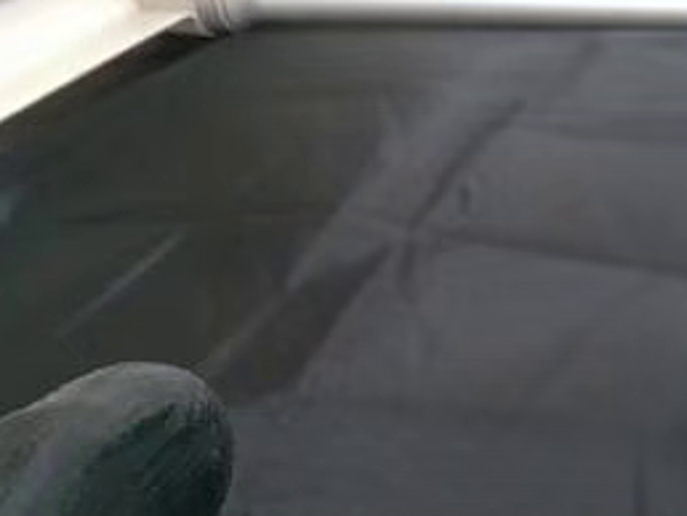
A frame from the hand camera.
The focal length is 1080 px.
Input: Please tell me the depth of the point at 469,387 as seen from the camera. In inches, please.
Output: It's 10.3 in away.
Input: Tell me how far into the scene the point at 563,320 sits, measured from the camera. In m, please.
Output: About 0.288 m.
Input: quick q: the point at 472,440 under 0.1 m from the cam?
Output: no
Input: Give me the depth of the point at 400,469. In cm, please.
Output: Approximately 23.3 cm.
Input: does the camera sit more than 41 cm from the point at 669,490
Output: no
